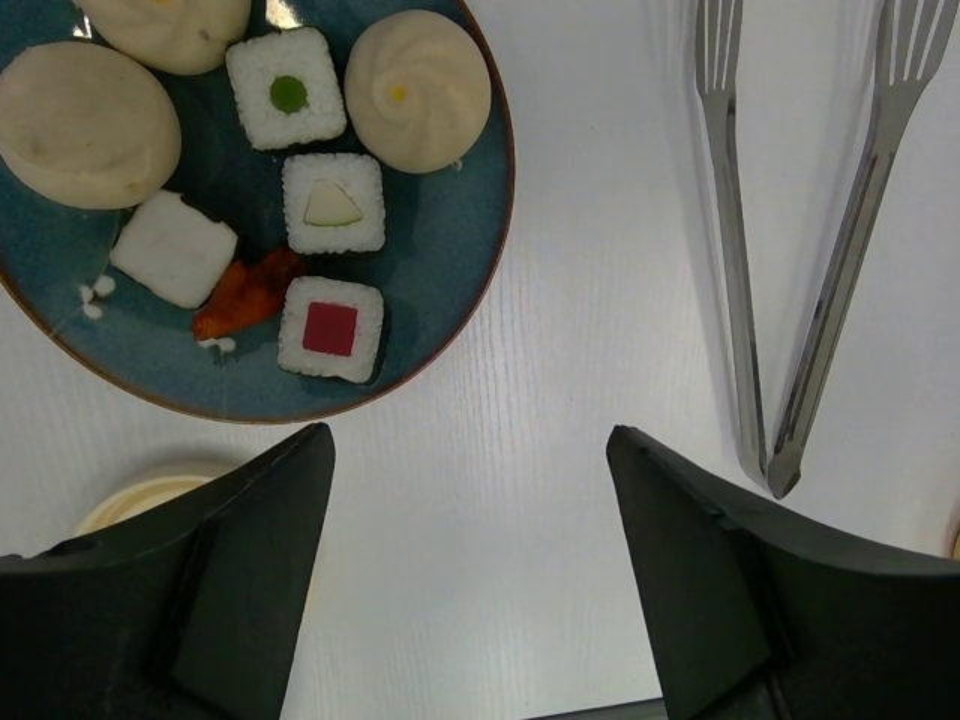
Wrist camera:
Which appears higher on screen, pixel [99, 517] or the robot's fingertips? The robot's fingertips.
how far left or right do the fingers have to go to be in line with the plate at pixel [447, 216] Left: 1.4 cm.
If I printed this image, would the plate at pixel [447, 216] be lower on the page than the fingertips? No.
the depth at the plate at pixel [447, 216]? Approx. 26.0 cm.
